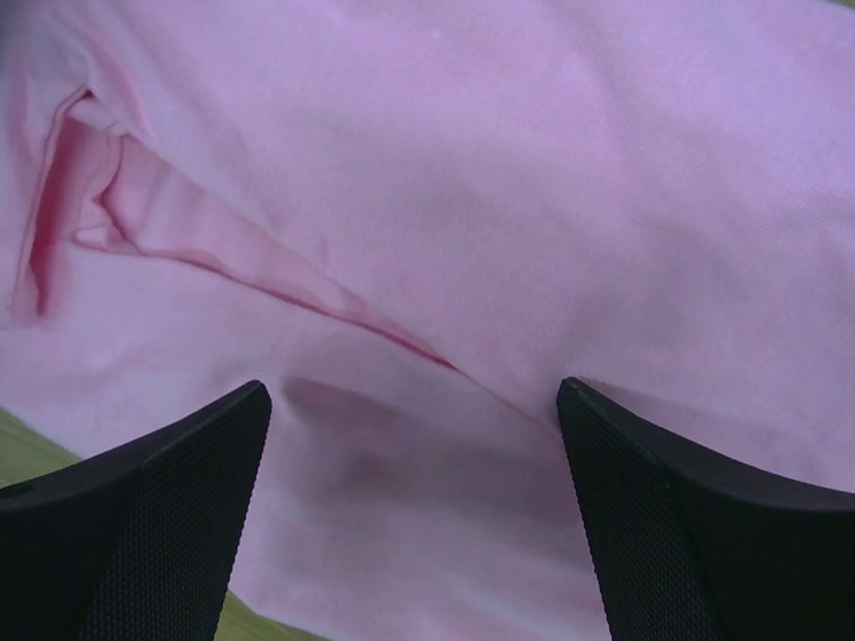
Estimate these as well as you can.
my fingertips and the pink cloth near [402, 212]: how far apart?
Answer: 5.2cm
